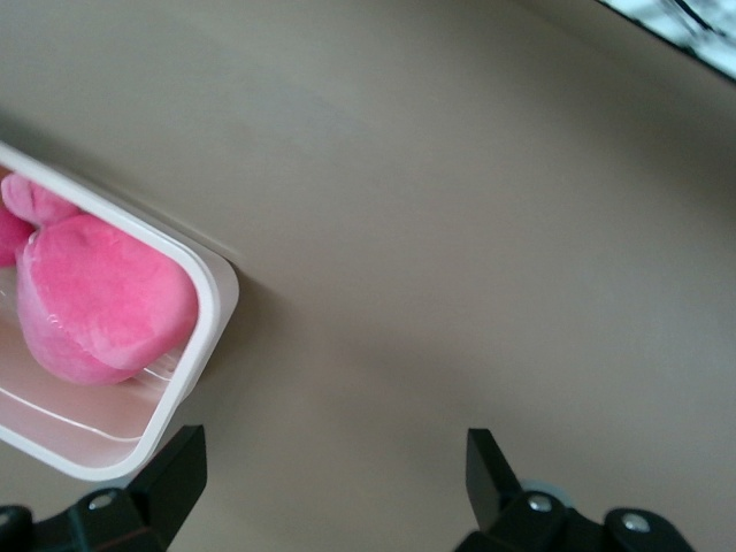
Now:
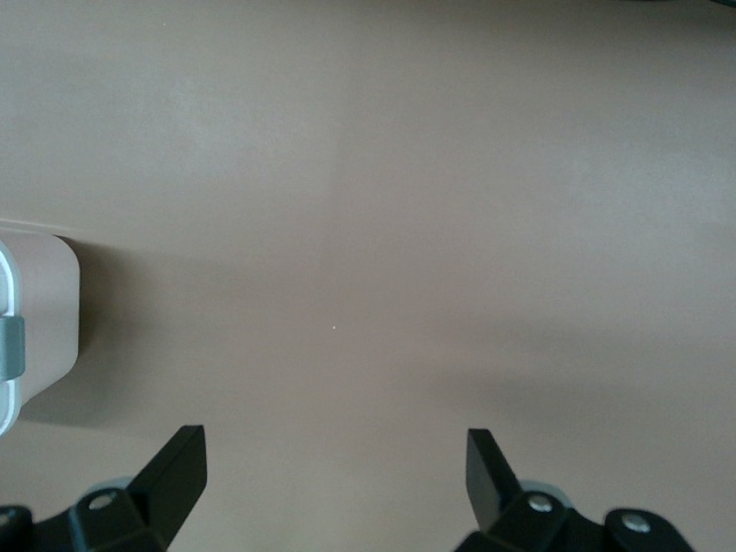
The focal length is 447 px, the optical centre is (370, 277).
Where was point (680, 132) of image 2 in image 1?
out of view
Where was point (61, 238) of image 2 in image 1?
[231, 265]
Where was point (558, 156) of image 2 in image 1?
out of view
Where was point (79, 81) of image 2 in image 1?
[320, 115]
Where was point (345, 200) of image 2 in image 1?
[541, 338]
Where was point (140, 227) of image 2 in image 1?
[317, 282]
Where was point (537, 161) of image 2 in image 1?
out of view
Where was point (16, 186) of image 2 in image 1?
[206, 193]
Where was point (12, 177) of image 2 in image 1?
[206, 182]
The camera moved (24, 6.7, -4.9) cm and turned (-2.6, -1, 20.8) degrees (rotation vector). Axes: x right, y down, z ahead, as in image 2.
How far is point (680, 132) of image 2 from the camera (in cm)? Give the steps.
In image 1: out of view, so can't triangulate
Estimated depth ≈ 52.9 cm
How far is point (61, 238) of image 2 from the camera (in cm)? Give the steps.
In image 1: (231, 265)
Lens distortion: small
With the camera's turn undone = (231, 265) rotated by (2.6, 1, -20.8) degrees = (241, 294)
Disparity in x = 241 − 61 = 180 px
Pixels from centre = 241 − 370 = -129 px
Depth = (focal length × move right − pixels from centre × move ahead) / disparity = (447 × 24 − (-129) × (-4.9)) / 180 = (10728 − 632.1) / 180 = 10095.9 / 180 = 56.1 cm
